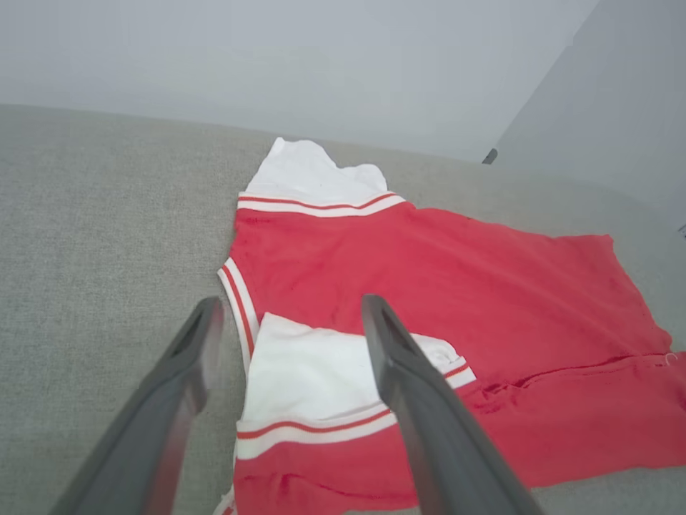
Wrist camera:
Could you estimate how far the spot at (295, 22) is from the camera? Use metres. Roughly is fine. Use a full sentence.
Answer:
In this image, the depth of the spot at (295, 22) is roughly 0.47 m.
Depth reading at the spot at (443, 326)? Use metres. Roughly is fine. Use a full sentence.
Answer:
Measured from the camera, the spot at (443, 326) is 0.28 m away.
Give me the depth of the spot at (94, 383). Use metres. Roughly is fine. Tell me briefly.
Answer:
The depth of the spot at (94, 383) is 0.19 m.
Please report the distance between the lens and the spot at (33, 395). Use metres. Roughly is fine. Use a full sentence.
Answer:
Measured from the camera, the spot at (33, 395) is 0.17 m away.
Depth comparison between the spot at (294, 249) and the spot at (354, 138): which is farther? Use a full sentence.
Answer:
Of the spot at (294, 249) and the spot at (354, 138), the more distant from the viewpoint is the spot at (354, 138).
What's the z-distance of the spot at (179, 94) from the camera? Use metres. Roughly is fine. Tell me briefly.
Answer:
The depth of the spot at (179, 94) is 0.51 m.
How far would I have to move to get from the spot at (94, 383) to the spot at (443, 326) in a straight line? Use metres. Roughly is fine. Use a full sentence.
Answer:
Measured point to point, the spot at (94, 383) and the spot at (443, 326) are 0.24 m apart.
